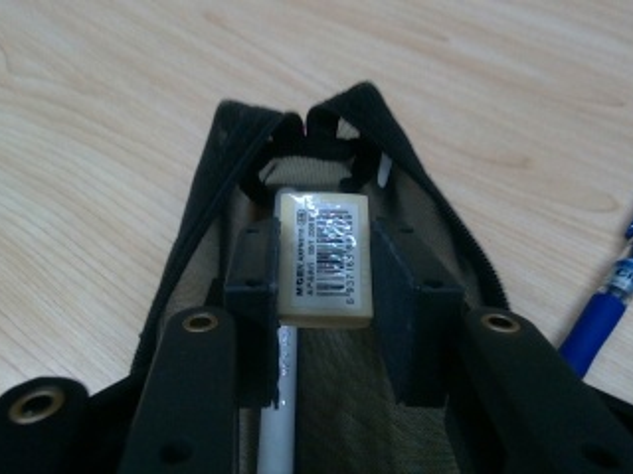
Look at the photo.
**Question:** How much distance lies between the spot at (362, 259) and the white eraser at pixel (323, 249), point to point in millimeters? If something is missing from the image, reply 'can't see it'.
**Answer:** Around 10 mm.

**Question:** Where in the image do you see the blue pen, and how far from the camera (in millimeters)? If something is missing from the image, reply 'can't see it'.
**Answer:** (626, 287), 179 mm

**Question:** Compute the depth of the spot at (564, 216) in camera coordinates. In millimeters, please.
**Answer:** Around 206 mm.

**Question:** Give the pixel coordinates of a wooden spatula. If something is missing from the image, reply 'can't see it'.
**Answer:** can't see it

